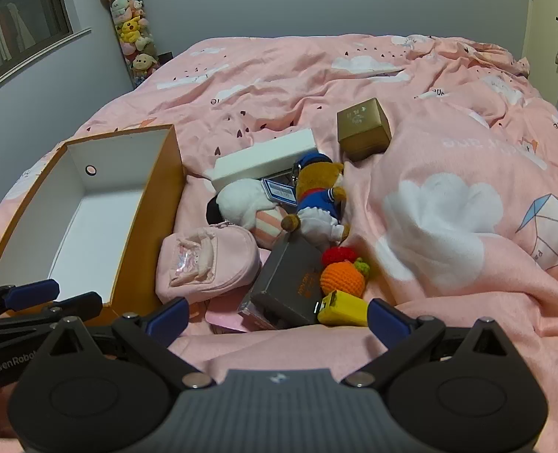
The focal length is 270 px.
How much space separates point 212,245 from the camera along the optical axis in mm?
308

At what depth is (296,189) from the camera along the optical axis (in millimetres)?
343

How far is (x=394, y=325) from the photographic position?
0.097m

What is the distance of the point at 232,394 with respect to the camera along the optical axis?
5.0cm

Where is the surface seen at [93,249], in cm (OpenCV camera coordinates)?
(-29.1, 3.4, 36.6)

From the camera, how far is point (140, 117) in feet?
1.997

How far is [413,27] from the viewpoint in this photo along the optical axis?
4.840ft

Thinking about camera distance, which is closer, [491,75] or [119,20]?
[491,75]

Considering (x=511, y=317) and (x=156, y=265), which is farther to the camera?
(x=156, y=265)

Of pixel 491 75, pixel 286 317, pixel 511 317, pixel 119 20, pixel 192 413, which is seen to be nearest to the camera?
pixel 192 413

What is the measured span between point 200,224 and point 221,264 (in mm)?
103

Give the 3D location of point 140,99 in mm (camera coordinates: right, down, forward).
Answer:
(-392, -363, 664)

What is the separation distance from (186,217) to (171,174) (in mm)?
67

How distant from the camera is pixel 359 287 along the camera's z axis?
245 millimetres

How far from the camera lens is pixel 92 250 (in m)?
0.364

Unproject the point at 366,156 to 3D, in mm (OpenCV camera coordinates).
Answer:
(109, -88, 329)

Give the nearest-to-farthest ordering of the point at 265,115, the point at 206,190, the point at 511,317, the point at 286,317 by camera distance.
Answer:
the point at 511,317 → the point at 286,317 → the point at 206,190 → the point at 265,115

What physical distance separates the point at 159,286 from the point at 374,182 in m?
0.257

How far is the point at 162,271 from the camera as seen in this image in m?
0.293

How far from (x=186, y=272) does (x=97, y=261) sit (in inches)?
7.31

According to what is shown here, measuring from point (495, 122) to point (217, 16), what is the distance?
1996 mm

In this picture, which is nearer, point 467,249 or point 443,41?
point 467,249

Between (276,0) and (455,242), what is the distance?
209.3cm
